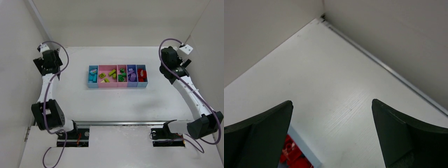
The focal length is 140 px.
Q: Should the TCP slide left or right to align with the red legos near (290,154)? Use a full sentence.
A: In the photo, the red legos near (290,154) is found to the left of the gripper.
